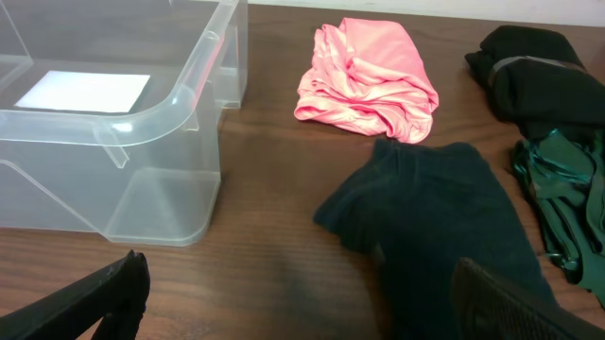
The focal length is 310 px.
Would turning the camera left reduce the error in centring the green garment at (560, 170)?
No
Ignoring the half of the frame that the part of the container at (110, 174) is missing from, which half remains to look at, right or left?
Left
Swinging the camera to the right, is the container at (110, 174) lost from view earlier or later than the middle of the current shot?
Earlier
